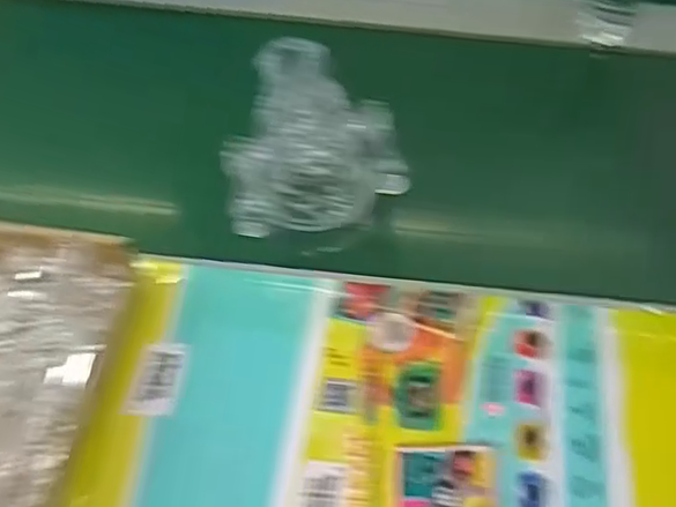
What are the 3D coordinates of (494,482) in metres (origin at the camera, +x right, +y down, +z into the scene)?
(0.096, 0.139, 0.462)

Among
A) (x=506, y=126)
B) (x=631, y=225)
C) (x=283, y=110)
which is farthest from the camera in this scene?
(x=506, y=126)

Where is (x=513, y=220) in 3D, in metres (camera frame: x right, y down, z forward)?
(0.222, -0.042, 0.932)

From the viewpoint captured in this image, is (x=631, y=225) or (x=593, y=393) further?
(x=631, y=225)

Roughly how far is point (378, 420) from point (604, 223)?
48.7 centimetres

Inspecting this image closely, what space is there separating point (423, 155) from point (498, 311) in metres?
0.507

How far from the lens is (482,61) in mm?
945

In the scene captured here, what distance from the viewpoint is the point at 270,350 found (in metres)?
0.521

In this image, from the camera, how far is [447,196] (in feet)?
3.226

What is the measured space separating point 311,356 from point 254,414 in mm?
51

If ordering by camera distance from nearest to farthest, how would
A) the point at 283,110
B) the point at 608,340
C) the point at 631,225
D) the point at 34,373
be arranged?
1. the point at 34,373
2. the point at 608,340
3. the point at 283,110
4. the point at 631,225

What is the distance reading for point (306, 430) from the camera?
0.490 meters

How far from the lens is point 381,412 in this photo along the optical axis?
1.609 feet

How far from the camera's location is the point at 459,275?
0.952 metres

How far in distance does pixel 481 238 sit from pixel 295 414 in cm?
51.0

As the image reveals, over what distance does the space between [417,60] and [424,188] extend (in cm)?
17.3

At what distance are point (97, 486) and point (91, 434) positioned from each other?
34 mm

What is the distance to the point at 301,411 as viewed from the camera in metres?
0.497

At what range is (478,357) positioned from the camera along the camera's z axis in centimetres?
50.5

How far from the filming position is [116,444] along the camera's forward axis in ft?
1.616

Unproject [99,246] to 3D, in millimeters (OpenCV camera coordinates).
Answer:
(-149, -6, 502)

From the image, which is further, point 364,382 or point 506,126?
point 506,126

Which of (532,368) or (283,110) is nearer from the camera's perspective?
(532,368)
